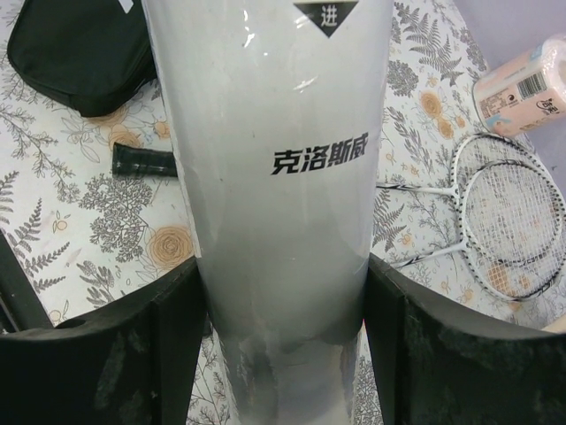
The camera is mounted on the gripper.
depth to the spot at pixel <122, 88>: 31.6 centimeters.
the spot at pixel <295, 309> camera range: 10.5 centimeters.
straight-line distance the spot at pixel <346, 156> to the spot at pixel <247, 179>: 2.5 centimeters.
deeper object, the spot at pixel <201, 158> vs the spot at pixel <372, 406>: The spot at pixel <372, 406>.
